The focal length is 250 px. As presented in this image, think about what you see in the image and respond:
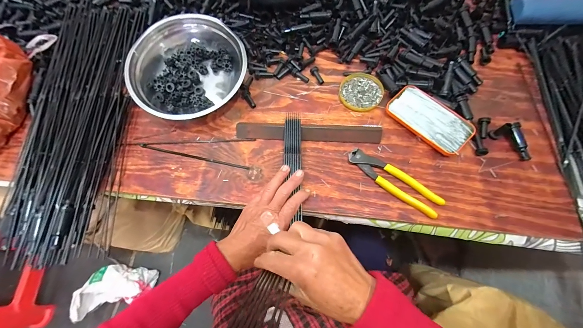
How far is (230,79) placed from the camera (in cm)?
51.9

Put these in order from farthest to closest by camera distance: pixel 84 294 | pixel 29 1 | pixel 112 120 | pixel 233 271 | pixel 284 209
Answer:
pixel 84 294
pixel 29 1
pixel 112 120
pixel 284 209
pixel 233 271

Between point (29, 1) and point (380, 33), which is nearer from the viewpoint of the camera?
point (380, 33)

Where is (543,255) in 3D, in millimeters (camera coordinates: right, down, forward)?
(700, 253, 682)

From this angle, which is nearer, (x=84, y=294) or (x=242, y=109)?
(x=242, y=109)

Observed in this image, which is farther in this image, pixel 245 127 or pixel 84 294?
pixel 84 294

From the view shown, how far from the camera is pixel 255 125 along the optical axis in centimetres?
46.7

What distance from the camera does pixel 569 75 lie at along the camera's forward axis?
45.9cm

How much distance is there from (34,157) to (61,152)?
0.176 ft

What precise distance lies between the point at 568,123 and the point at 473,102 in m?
0.15

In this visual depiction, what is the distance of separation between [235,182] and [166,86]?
0.822ft

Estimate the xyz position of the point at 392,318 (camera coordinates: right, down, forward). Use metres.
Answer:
(0.101, 0.156, 0.247)

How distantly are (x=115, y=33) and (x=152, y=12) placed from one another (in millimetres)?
101

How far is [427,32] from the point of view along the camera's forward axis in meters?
0.52

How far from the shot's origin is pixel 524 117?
452 mm

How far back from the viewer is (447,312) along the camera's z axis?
573mm

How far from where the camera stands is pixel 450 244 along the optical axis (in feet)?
3.43

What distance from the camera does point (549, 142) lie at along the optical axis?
17.12 inches

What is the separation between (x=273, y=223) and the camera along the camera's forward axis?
381 mm

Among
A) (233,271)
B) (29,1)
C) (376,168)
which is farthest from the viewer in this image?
(29,1)

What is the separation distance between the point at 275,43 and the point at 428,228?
47.5cm

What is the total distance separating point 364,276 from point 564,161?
0.43m

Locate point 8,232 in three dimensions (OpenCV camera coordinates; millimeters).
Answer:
(-495, 119, 430)
